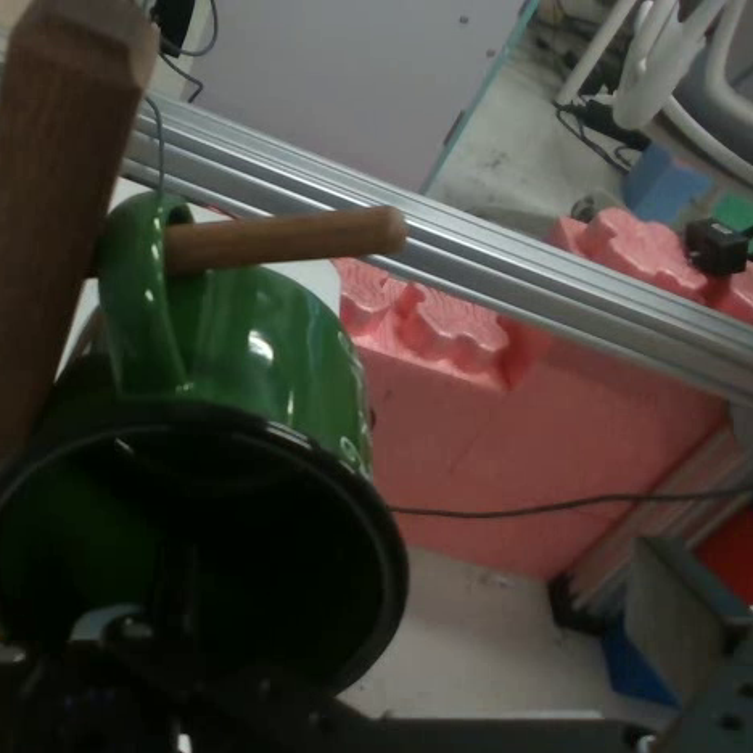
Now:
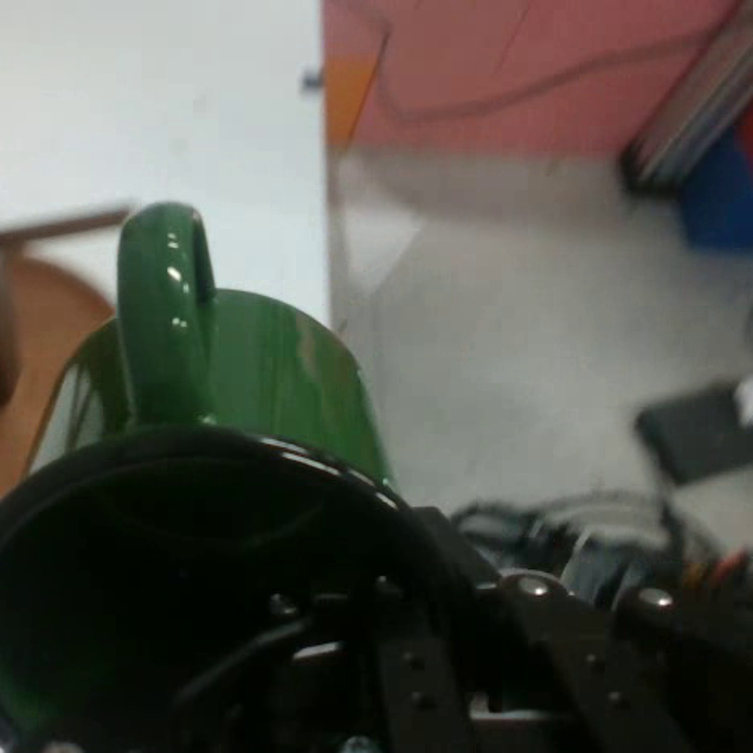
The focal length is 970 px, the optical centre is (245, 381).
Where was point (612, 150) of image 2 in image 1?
[543, 577]
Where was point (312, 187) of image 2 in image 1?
hidden
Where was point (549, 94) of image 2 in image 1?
[492, 508]
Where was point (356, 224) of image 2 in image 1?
hidden
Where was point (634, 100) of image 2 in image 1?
[572, 532]
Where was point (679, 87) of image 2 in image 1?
[616, 529]
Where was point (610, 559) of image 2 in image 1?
out of view
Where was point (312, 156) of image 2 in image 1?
hidden
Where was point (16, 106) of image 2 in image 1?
hidden
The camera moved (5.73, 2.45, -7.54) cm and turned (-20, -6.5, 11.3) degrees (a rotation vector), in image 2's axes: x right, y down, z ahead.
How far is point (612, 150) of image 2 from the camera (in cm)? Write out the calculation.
Match in image 1: (543, 577)
Lens distortion: small
With the camera's turn undone = (543, 577) rotated by (20, 6.5, -11.3) degrees = (670, 161)
Shift in x = 670 - 612 = 58 px
Pixels from centre = 670 - 245 = 425 px
Depth = (focal length * move right - pixels from centre * move ahead) / shift = (970 * 5.73 - 425 * (-7.54)) / 58 = (5558.1 - (-3204.5)) / 58 = 8762.6 / 58 = 151.1 cm
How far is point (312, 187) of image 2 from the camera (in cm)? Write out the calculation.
Match in image 1: hidden, so can't triangulate
Estimated depth ≈ 60.7 cm
